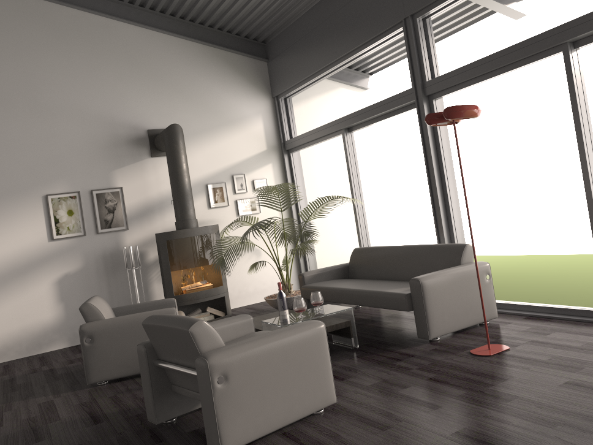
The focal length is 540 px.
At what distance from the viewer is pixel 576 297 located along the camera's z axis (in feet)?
17.2

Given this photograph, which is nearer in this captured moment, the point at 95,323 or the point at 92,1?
the point at 95,323

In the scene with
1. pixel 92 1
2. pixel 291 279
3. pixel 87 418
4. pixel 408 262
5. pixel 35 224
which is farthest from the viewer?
pixel 291 279

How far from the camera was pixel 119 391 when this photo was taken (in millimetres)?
4441

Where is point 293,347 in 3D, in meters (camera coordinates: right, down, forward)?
(-0.02, 0.71, 3.14)

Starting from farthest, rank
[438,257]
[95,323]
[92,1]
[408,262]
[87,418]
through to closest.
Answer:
[92,1] → [408,262] → [438,257] → [95,323] → [87,418]

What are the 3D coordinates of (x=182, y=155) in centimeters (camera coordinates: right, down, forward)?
(-147, -87, 704)

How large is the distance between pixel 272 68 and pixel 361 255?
3625 mm

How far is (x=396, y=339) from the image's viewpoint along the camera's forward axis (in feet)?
15.5

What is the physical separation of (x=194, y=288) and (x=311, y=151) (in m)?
3.03

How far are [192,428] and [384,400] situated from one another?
1.19 metres

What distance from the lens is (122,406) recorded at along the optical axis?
403 cm

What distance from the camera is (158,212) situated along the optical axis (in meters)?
7.50

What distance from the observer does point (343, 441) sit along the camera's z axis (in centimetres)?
283

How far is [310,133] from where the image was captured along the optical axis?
7664 mm

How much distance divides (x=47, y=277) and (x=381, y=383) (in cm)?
484

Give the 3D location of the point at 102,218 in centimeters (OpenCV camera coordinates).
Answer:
(-253, -5, 713)

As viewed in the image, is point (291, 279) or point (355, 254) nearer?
point (355, 254)

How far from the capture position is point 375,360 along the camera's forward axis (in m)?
4.19

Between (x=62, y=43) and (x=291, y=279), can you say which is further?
(x=291, y=279)

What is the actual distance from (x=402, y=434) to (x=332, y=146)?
6.55 m

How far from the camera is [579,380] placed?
10.3 feet

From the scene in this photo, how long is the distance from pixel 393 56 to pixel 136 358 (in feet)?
20.0
